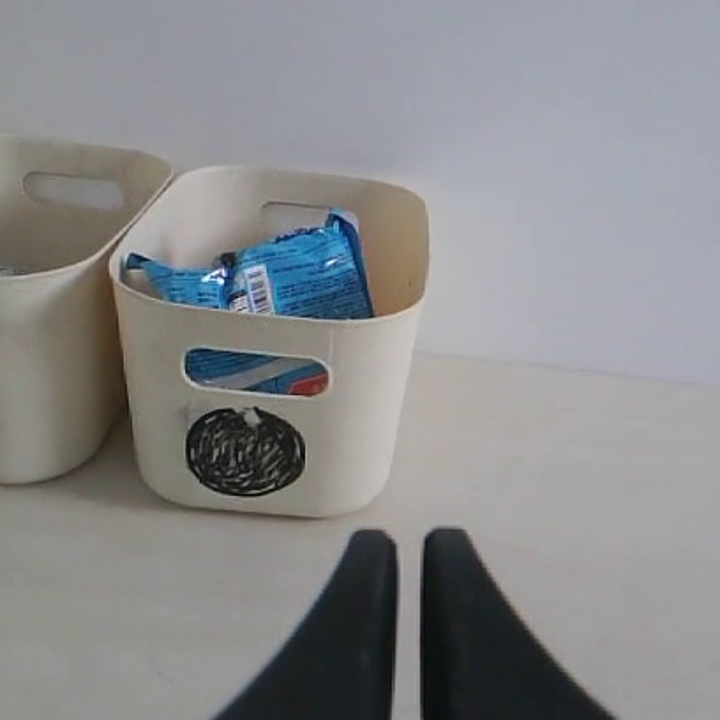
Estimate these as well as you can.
**Tell me if the circle bin seen at (x=325, y=445) is wider than 100 mm. True or false?**
True

**Could you tell me the width of the black scribble seen at (x=242, y=454)? Tell me briefly.**
Width-wise, the black scribble seen at (x=242, y=454) comes in at 67 mm.

**How far off is the black scribble seen at (x=242, y=454) from whoever took this picture? Tell me briefly.**
The camera is separated from the black scribble seen at (x=242, y=454) by 492 mm.

